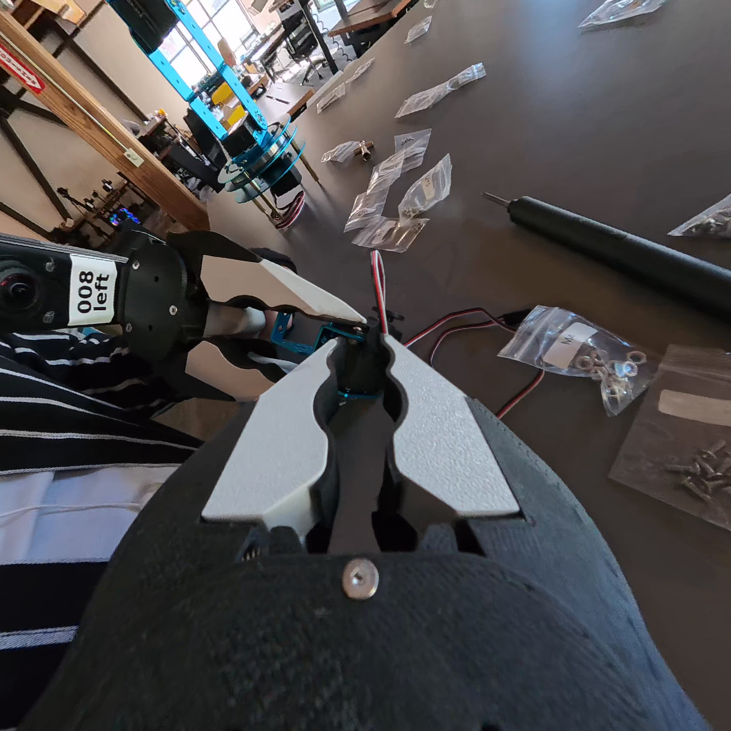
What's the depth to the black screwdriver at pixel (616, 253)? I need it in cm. 15.2
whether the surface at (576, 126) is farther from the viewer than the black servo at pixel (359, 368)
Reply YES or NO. YES
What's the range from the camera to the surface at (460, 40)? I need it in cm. 40.9
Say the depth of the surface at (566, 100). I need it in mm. 244
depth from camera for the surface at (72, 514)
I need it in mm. 183
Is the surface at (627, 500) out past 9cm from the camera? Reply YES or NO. YES
